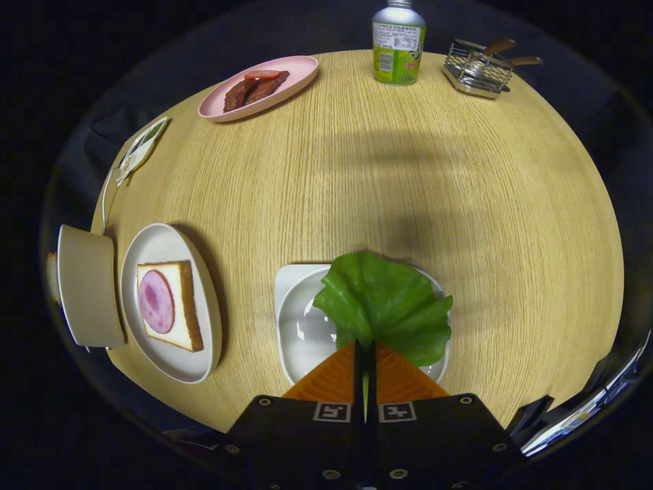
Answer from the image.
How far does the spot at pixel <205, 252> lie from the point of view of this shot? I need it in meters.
About 0.215 m from the camera.
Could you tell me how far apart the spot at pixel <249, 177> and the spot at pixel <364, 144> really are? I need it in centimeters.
My estimate is 12.6 cm.
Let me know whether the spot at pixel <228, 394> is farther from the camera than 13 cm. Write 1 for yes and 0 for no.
1
